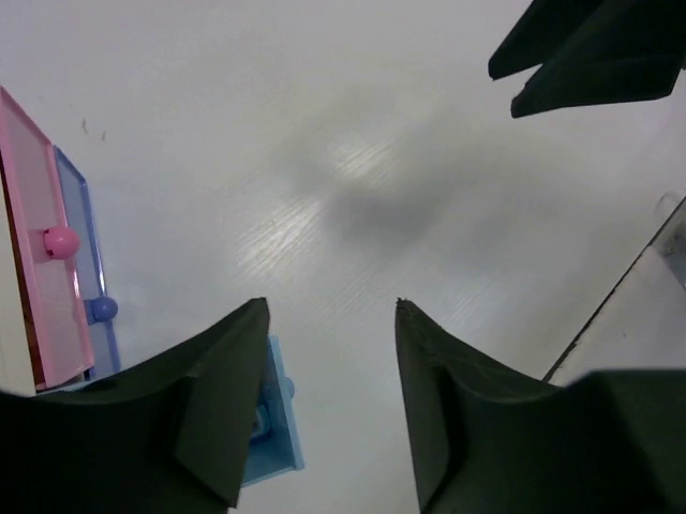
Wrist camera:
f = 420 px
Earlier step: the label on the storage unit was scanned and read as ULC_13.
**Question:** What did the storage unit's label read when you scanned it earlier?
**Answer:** ULC_13

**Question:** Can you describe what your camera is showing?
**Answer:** Dark gripper fingers reach in over a shiny pale surface, with pink and blue drawers with round knobs at the left and an open light blue drawer near the bottom.

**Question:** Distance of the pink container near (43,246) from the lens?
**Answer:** About 0.221 metres

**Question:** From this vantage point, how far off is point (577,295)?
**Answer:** About 0.493 metres

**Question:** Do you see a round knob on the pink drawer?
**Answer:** Yes, the pink drawer has a round pink knob.

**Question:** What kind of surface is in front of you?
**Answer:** A shiny whitish-grey surface

